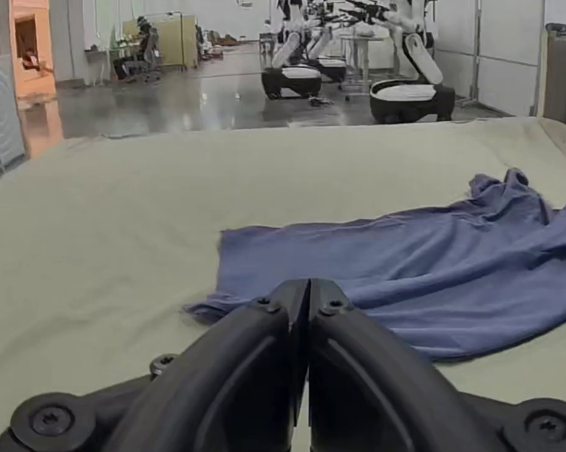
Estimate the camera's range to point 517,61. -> 2.39m.
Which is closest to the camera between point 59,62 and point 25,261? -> Point 25,261.
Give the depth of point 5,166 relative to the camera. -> 2.17m.
